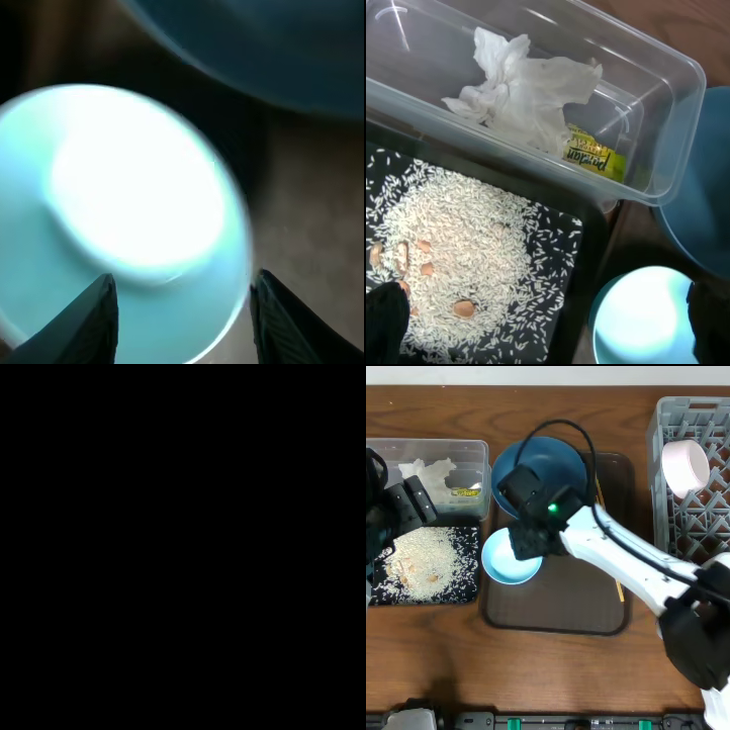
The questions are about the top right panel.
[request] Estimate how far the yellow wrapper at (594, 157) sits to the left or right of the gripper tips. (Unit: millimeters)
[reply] right by 50 millimeters
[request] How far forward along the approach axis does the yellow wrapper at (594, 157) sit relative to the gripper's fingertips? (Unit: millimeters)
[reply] about 241 millimeters
